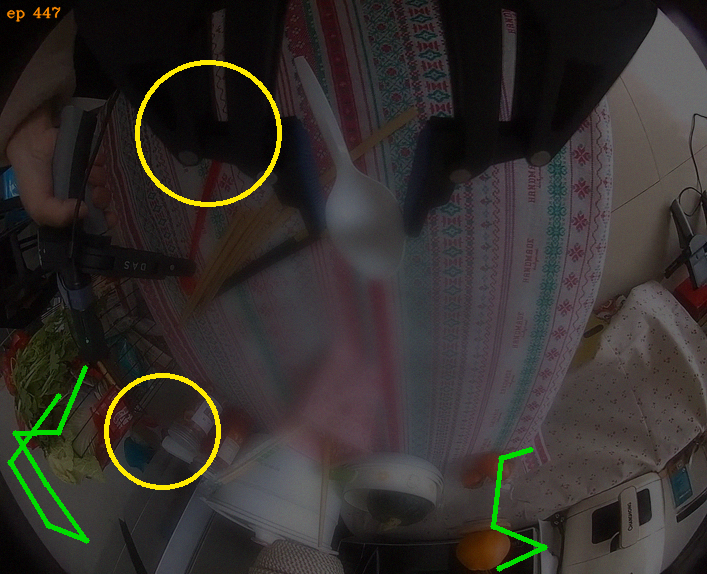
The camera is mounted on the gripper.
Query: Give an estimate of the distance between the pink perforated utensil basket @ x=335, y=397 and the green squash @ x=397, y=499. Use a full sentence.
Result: The actual distance between the pink perforated utensil basket @ x=335, y=397 and the green squash @ x=397, y=499 is close to 21.9 cm.
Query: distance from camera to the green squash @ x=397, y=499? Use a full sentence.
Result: In this image, the depth of the green squash @ x=397, y=499 is roughly 30.4 cm.
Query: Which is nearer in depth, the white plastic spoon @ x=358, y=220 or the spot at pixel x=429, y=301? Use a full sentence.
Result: In the comparison between the white plastic spoon @ x=358, y=220 and the spot at pixel x=429, y=301, the closer to the camera is the white plastic spoon @ x=358, y=220.
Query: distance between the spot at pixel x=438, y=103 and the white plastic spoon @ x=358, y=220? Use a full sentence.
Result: Taking depth into account, the spot at pixel x=438, y=103 and the white plastic spoon @ x=358, y=220 are 11.6 cm apart.
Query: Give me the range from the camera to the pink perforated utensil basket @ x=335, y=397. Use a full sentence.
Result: The z-distance from the camera to the pink perforated utensil basket @ x=335, y=397 is 23.5 cm.
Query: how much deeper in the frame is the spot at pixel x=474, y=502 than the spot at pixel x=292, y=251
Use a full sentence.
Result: The range offset of the spot at pixel x=474, y=502 beyond the spot at pixel x=292, y=251 is 5.5 cm.
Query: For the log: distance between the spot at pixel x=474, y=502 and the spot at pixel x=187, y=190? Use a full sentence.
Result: Between the spot at pixel x=474, y=502 and the spot at pixel x=187, y=190, the distance is 53.8 cm.
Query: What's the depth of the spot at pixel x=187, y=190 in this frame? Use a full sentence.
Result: The scene depth at the spot at pixel x=187, y=190 is 22.0 cm.
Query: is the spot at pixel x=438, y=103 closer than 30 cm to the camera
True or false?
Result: true
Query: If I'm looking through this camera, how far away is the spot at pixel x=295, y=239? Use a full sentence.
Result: From where the picture was taken, the spot at pixel x=295, y=239 is about 22.3 cm away.
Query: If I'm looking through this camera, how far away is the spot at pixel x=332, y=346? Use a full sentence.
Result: The spot at pixel x=332, y=346 has a depth from the camera of 28.8 cm.
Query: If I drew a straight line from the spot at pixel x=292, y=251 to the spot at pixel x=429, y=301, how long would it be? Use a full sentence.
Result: From the spot at pixel x=292, y=251 to the spot at pixel x=429, y=301 it is 12.9 cm.
